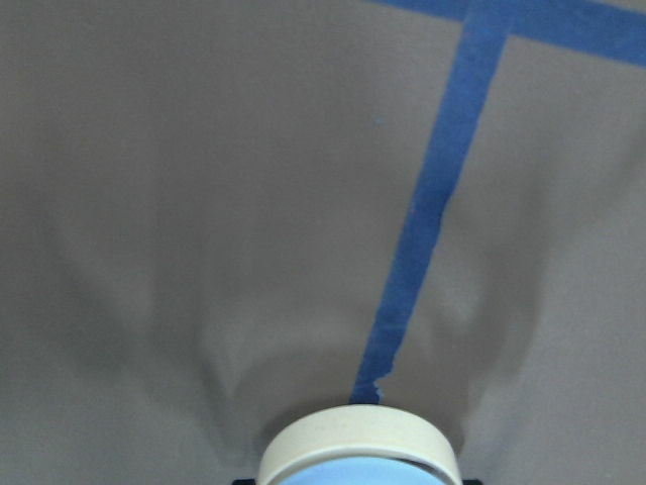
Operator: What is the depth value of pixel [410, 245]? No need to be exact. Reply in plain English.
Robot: Approximately 13 cm.
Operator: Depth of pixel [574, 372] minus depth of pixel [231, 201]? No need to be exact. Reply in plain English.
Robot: Around 2 cm deeper.
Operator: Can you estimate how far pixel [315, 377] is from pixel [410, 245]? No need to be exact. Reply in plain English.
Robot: roughly 5 cm
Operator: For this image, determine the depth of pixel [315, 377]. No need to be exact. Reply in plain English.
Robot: It's about 15 cm away.
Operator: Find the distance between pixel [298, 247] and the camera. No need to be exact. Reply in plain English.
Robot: That's 13 cm.
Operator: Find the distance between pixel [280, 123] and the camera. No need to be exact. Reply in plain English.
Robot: About 11 cm from the camera.
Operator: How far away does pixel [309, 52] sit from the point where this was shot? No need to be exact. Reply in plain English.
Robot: About 11 cm.
